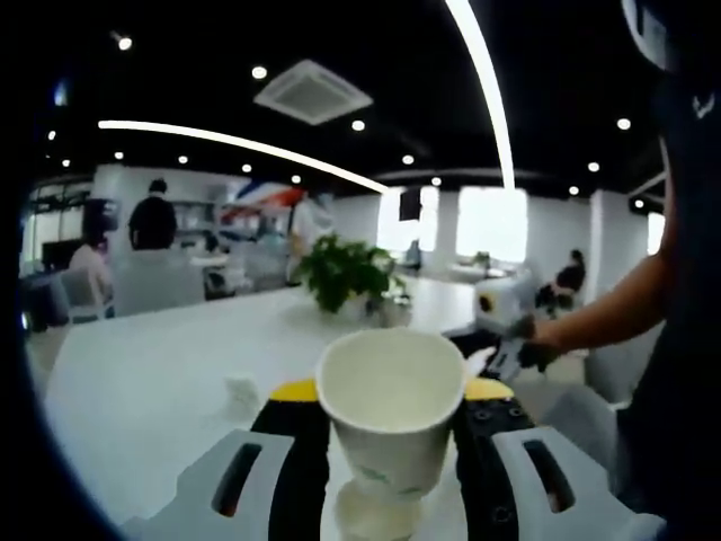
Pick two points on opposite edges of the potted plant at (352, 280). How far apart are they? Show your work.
Real span: about 33.0 cm
Endpoints: (326, 235), (370, 311)
Apparent span = sqrt((370 - 326)^2 + (311 - 235)^2) = 88 px
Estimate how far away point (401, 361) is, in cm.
11.0
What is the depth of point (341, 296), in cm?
78.5
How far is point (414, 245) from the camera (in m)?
2.328
